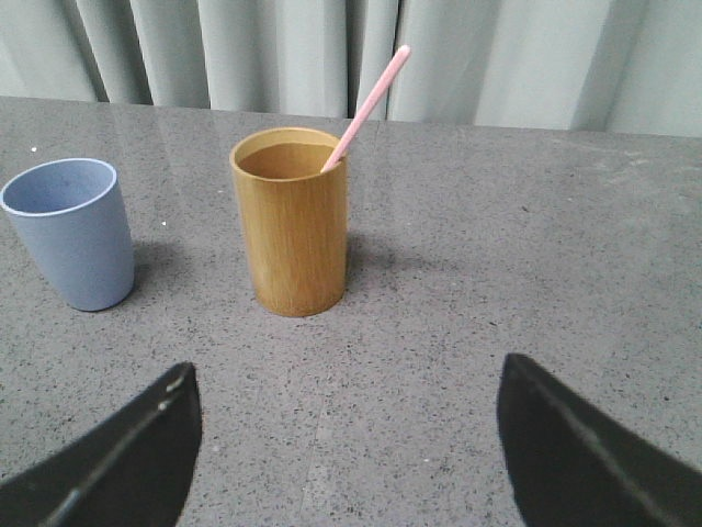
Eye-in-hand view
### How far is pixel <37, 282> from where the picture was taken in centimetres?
46.6cm

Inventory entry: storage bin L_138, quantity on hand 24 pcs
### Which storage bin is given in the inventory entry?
The storage bin given is L_138.

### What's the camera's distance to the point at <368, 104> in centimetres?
33.7cm

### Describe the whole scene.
A light blue cup and a taller orange-brown cup stand on a speckled grey surface, and a pink stick leans out of the taller one. Pale, pleated material hangs behind them. Two dark, blurry gripper fingers reach in from the bottom corners.

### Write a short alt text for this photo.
Two cups stand on a speckled grey surface, one of them holding a pink stick, with dark gripper fingers in the foreground.

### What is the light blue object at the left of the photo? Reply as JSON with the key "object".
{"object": "cup"}

